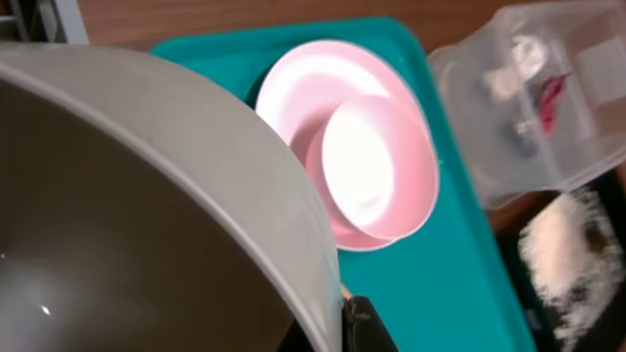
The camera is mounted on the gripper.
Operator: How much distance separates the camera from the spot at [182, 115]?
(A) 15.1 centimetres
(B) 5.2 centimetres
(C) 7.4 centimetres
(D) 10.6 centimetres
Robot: C
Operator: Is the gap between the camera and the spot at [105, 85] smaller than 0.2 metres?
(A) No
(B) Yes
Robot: B
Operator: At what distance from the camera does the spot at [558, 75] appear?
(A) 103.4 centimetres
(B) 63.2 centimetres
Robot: B
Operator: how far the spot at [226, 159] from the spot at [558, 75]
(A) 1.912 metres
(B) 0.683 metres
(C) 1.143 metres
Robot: B
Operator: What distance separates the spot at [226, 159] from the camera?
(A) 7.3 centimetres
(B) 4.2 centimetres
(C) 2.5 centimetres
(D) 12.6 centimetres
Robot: A
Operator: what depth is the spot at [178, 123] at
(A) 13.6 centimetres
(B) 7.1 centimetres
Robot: B
